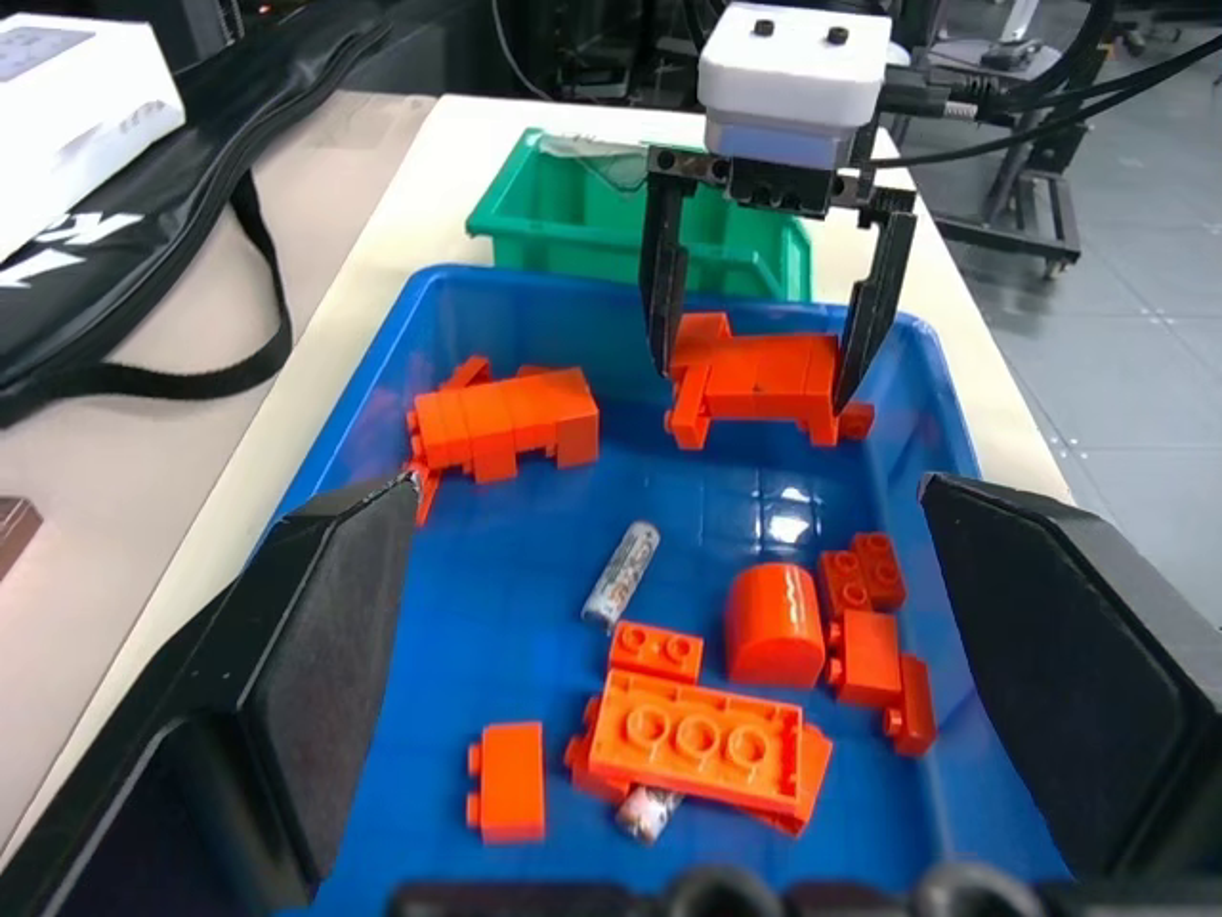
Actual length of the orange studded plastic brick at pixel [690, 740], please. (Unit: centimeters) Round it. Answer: 6
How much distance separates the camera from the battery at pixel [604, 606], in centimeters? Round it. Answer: 26
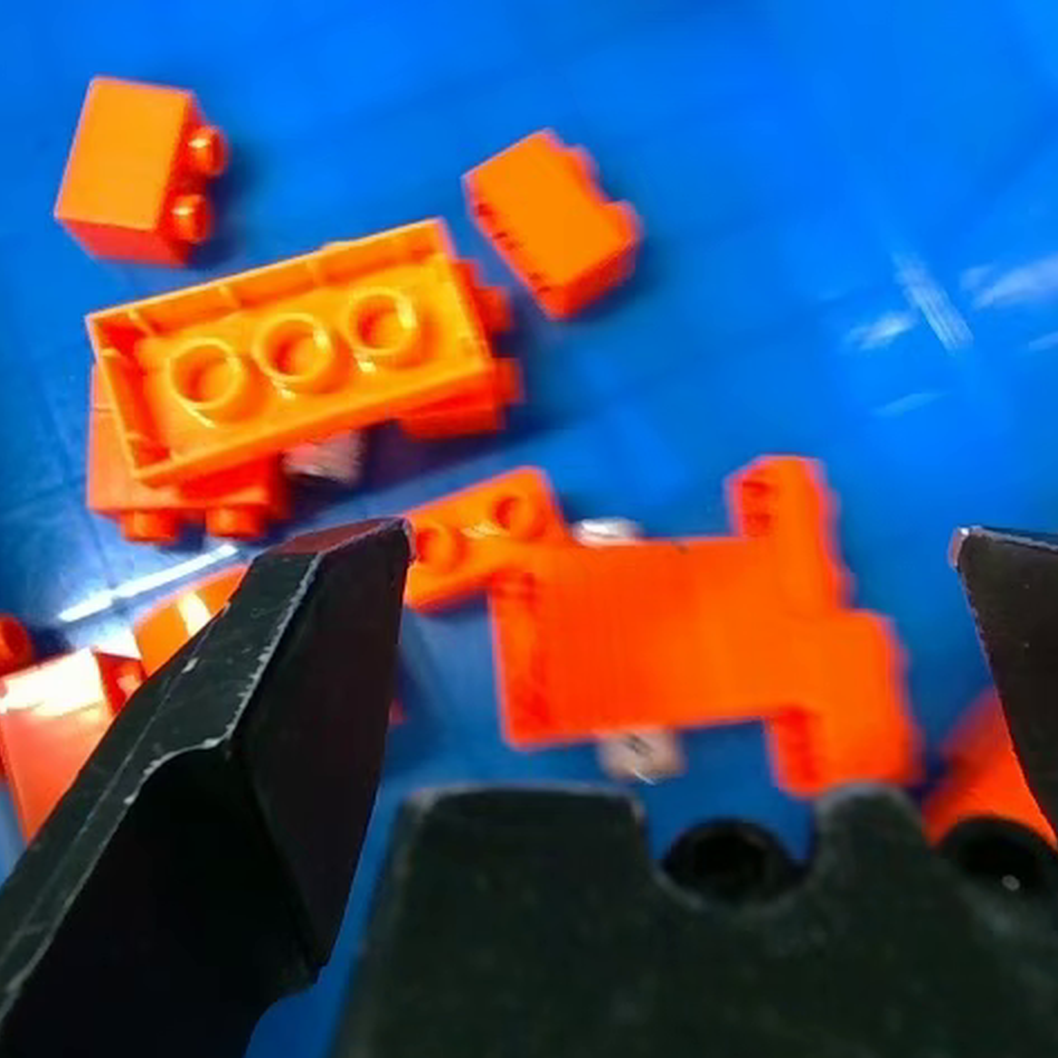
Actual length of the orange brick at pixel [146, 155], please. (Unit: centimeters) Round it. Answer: 3
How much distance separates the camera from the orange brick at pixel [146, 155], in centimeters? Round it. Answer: 16
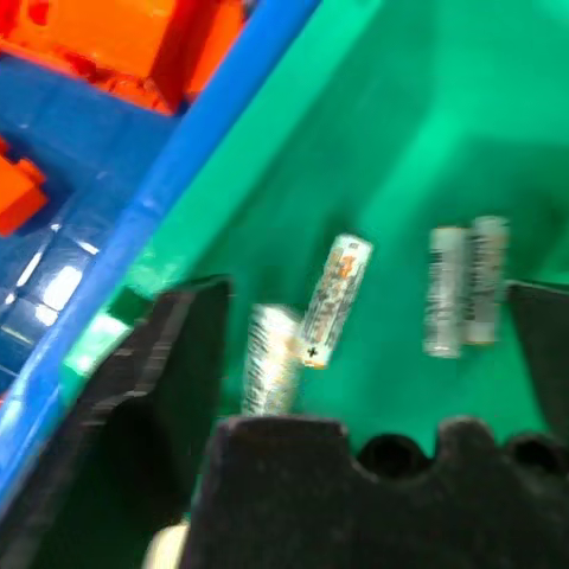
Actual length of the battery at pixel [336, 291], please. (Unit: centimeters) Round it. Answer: 5
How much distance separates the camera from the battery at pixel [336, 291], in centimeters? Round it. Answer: 17
